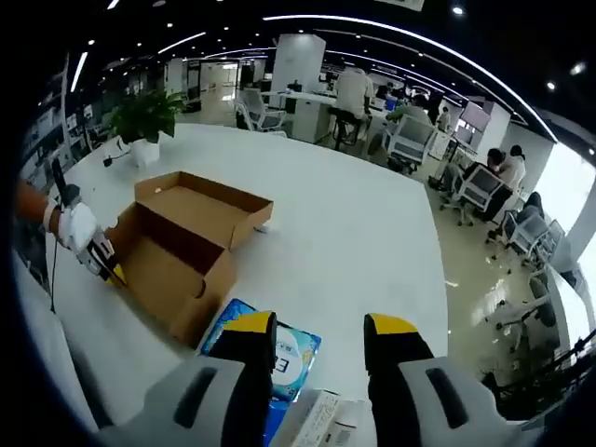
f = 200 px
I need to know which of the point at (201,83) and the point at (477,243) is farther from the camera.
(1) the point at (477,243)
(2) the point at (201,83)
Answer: 2
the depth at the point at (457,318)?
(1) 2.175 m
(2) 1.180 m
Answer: 2
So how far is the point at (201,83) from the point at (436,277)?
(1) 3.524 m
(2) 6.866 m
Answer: 2
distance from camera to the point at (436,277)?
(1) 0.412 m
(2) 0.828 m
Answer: 1
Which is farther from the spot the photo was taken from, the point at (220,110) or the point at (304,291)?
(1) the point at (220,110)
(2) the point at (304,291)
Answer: 1
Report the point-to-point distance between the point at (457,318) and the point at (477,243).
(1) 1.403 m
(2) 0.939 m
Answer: 1
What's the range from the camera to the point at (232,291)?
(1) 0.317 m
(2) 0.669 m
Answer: 1
